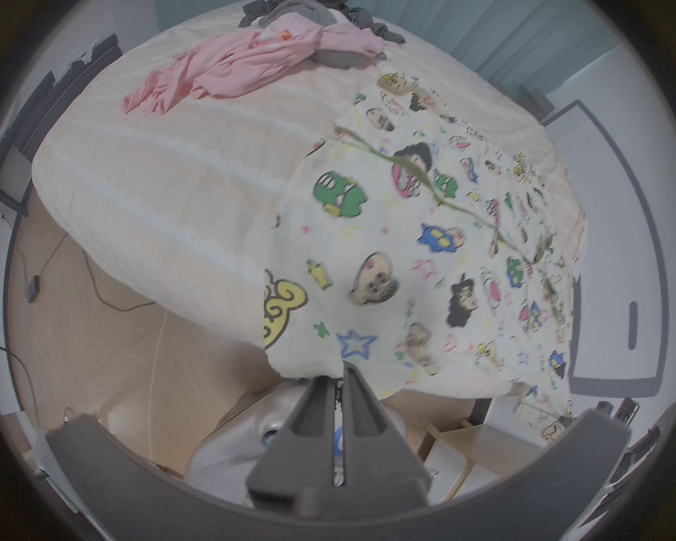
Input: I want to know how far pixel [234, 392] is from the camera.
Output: 46.0 cm
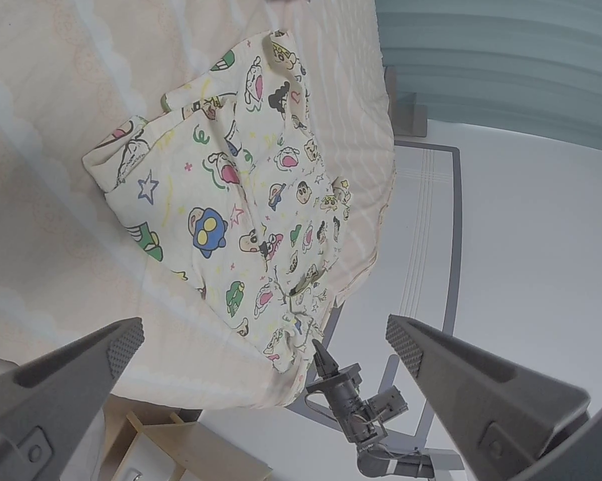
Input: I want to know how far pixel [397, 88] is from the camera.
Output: 150.6 cm
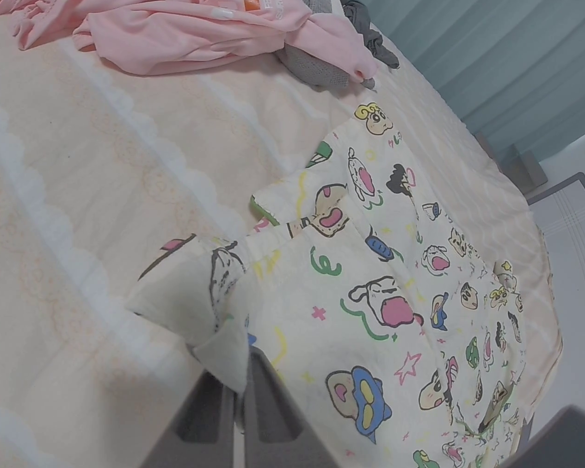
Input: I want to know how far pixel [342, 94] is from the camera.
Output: 27.9 cm
